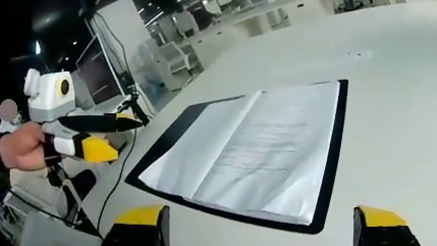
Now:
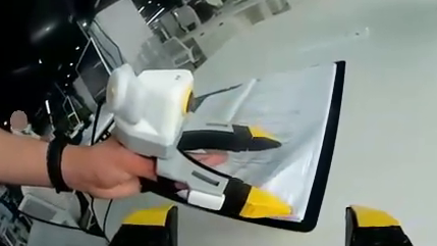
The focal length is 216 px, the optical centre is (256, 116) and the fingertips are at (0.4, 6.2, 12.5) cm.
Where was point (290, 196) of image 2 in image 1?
[298, 200]
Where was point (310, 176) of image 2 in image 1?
[317, 182]
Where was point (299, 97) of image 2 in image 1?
[306, 111]
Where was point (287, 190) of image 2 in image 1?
[295, 195]
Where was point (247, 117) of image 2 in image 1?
[253, 127]
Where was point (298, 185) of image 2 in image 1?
[306, 190]
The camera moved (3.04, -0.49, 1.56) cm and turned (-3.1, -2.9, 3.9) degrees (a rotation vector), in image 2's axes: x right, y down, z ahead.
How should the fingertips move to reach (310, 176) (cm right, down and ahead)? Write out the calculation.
Match in image 1: (317, 182)
Lens distortion: too large to triangulate
Depth by eye ≈ 22.6 cm
Right of the camera ≈ 5.9 cm
Down from the camera ≈ 6.5 cm
Offset = (right, down, depth) - fingertips = (5.9, 6.5, 22.6) - (0.4, 6.2, 12.5) = (5.5, 0.3, 10.1) cm
Would closing now pinch that exact spot? no
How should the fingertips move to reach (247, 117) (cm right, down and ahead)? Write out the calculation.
Match in image 1: (253, 127)
Lens distortion: small
Corrected for the turn = (253, 127) rotated by (3.1, 2.9, -3.9) degrees = (264, 115)
Parallax in x = 264 - 247 = 17 px
Pixels from centre = 264 - 256 = 8 px
Depth = (focal length × move right - pixels from centre × move ahead) / parallax = (216 × 3.04 - 8 × 1.56) / 17 = (656.64 - 12.48) / 17 = 644.16 / 17 = 37.9 cm
Right of the camera = (x - centre x) × depth / focal length = (247 - 256) × 37.9 / 216 = -1.6 cm
Down from the camera = (y - centre y) × depth / focal length = (117 - 116) × 37.9 / 216 = 0.2 cm
Offset = (right, down, depth) - fingertips = (-1.6, 0.2, 37.9) - (0.4, 6.2, 12.5) = (-2.0, -6.0, 25.4) cm
Would closing now pinch that exact spot? no
